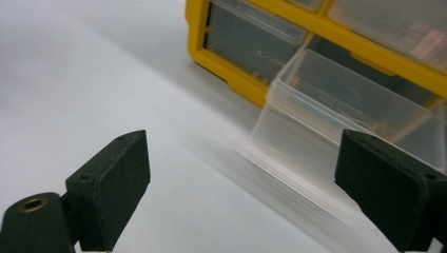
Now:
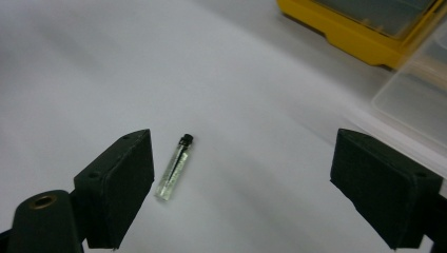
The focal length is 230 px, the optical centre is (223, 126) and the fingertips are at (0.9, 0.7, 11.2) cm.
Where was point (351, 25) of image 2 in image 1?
[244, 76]
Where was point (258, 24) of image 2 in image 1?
[173, 70]
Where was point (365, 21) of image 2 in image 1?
[255, 74]
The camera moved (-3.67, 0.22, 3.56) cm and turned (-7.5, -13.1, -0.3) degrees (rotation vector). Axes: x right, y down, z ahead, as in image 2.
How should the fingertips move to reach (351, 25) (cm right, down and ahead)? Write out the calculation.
Match in image 1: (244, 76)
Lens distortion: small
Corrected for the turn = (244, 76) rotated by (7.5, 13.1, 0.3) degrees = (302, 40)
Shift in x = 302 - 351 = -49 px
Pixels from centre = 302 - 223 = 79 px
Depth = (focal length * move right - pixels from centre * move ahead) / shift = (230 * (-3.67) - 79 * 3.56) / (-49) = (-844.1 - 281.24) / (-49) = -1125.34 / (-49) = 23.0 cm
Right of the camera: about 13.0 cm
Down from the camera: about -10.1 cm
From the fingertips = (right, down, depth) - fingertips = (13.0, -10.1, 23.0) - (0.9, 0.7, 11.2) = (12.1, -10.8, 11.8) cm
Would the fingertips close on that exact spot? no
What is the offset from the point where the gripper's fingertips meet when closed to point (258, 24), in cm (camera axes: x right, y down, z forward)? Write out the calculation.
Match in image 1: (173, 70)
Lens distortion: small
Corrected for the turn = (173, 70) rotated by (7.5, 13.1, 0.3) degrees = (226, 38)
Shift in x = 226 - 258 = -32 px
Pixels from centre = 226 - 223 = 3 px
Depth = (focal length * move right - pixels from centre * move ahead) / shift = (230 * (-3.67) - 3 * 3.56) / (-32) = (-844.1 - 10.68) / (-32) = -854.78 / (-32) = 26.7 cm
Right of the camera = (x - centre x) * depth / focal length = (258 - 223) * 26.7 / 230 = 4.1 cm
Down from the camera = (y - centre y) * depth / focal length = (24 - 126) * 26.7 / 230 = -11.8 cm
From the fingertips = (right, down, depth) - fingertips = (4.1, -11.8, 26.7) - (0.9, 0.7, 11.2) = (3.2, -12.5, 15.5) cm
Would the fingertips close on that exact spot? no
